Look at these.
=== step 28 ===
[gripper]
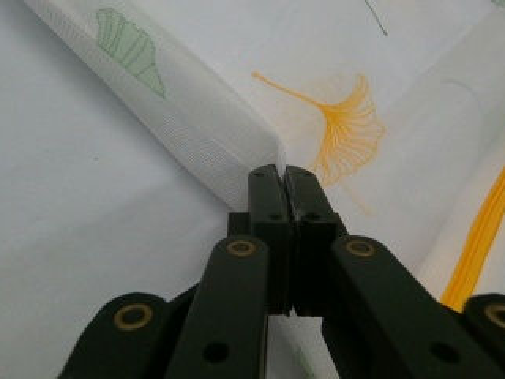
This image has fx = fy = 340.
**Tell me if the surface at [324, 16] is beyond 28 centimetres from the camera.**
no

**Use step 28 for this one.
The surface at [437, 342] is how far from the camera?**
The surface at [437, 342] sits about 5.1 centimetres away.

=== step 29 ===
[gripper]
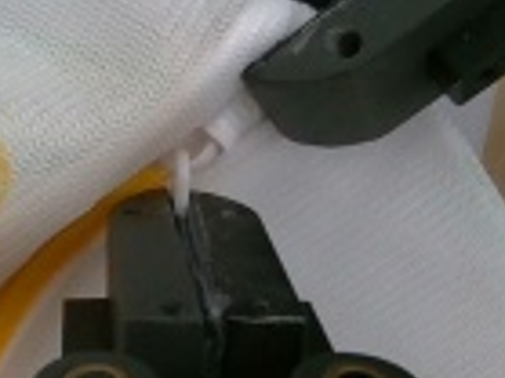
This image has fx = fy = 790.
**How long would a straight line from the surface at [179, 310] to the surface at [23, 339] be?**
It's about 4.0 centimetres.

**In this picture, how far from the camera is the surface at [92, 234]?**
11.9 centimetres from the camera.

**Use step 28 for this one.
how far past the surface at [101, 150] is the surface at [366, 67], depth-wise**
5.2 centimetres, approximately.

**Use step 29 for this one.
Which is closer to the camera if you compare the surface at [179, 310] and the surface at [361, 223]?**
Pretty sure it's the surface at [179, 310].

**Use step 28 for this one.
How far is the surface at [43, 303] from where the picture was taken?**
Depth: 9.6 centimetres.

